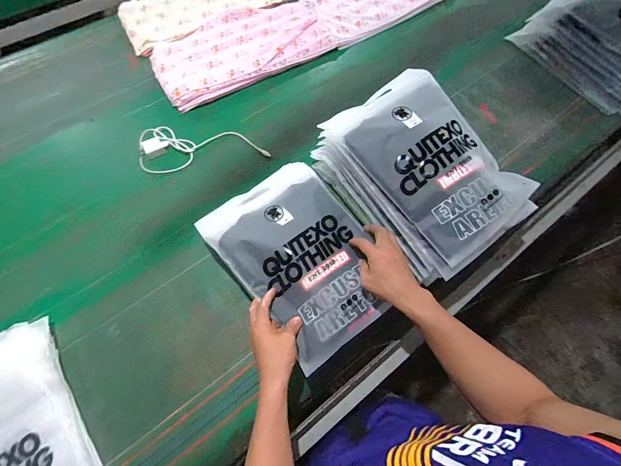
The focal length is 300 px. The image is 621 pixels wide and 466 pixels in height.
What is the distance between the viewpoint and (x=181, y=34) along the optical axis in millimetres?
875

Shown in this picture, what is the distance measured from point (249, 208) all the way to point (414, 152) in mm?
315

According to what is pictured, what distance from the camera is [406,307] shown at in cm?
45.1

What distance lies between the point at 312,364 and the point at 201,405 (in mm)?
222

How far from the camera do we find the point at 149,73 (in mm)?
860

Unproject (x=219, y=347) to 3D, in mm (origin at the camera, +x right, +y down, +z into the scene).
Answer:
(-169, 214, 563)

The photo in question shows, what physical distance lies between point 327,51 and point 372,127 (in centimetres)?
48.1

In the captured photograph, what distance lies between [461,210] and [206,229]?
454mm

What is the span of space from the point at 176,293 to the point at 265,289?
0.642 ft

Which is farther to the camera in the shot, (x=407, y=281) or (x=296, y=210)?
(x=296, y=210)

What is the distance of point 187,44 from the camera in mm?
845

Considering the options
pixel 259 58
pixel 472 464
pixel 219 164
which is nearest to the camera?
pixel 472 464

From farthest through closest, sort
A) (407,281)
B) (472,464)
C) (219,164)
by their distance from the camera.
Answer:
(219,164) → (407,281) → (472,464)

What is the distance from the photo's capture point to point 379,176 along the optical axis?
1.755 feet

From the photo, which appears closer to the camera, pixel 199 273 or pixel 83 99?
pixel 199 273

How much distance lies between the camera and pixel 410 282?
1.530 ft

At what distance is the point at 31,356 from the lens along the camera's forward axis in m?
0.518

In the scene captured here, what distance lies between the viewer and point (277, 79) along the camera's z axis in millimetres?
832

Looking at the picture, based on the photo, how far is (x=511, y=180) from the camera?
1.712 ft

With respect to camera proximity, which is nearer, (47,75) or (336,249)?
(336,249)

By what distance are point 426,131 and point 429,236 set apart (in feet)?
0.613

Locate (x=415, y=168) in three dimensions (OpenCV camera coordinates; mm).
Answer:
(180, -110, 520)

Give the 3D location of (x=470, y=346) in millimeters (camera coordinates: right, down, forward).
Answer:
(226, 159, 426)
